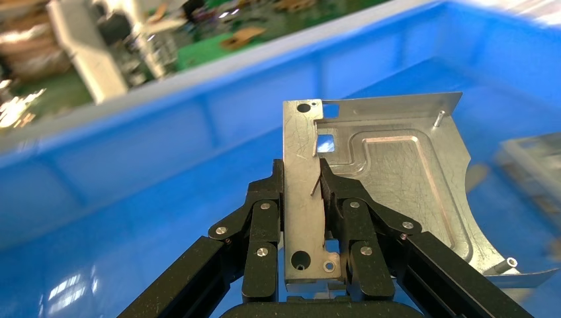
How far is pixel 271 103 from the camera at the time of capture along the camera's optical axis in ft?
1.006

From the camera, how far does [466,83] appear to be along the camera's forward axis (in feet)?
1.137

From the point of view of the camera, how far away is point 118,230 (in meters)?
0.257

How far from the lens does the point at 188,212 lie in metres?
0.262

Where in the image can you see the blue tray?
(165,199)

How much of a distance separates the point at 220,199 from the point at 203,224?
28 mm

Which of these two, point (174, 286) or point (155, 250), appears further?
point (155, 250)

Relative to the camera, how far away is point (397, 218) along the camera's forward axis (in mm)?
112

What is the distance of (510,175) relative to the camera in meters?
0.250

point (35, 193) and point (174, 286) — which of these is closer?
point (174, 286)

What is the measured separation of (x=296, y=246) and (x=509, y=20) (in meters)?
0.337

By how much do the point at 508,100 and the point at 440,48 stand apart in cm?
11.0

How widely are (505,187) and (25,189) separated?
0.402 meters

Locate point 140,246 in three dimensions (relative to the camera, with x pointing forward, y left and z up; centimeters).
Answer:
(24.3, 11.9, -7.1)

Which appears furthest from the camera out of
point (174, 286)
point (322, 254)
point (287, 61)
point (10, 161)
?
point (287, 61)

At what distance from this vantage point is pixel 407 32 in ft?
1.129

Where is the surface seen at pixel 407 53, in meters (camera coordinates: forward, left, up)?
(0.365, -0.162, 0.139)

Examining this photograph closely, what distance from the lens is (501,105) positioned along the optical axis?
0.311 meters
